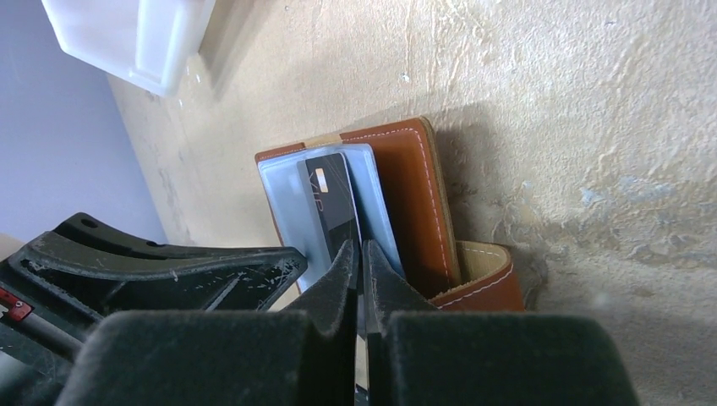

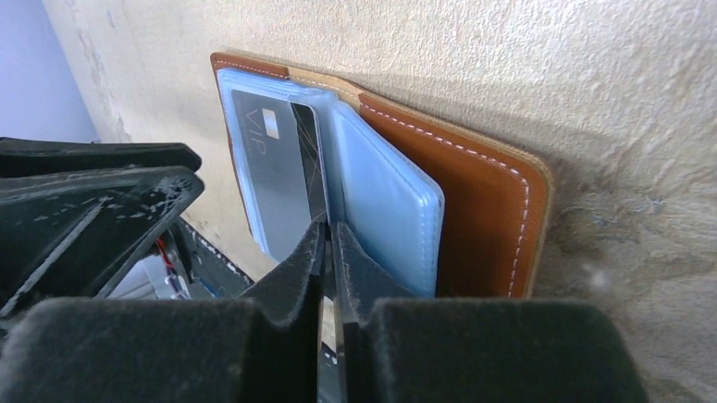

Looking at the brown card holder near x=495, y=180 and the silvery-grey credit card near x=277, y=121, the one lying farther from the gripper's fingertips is the brown card holder.
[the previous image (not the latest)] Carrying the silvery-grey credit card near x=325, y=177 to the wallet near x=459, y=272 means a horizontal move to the right in the frame.
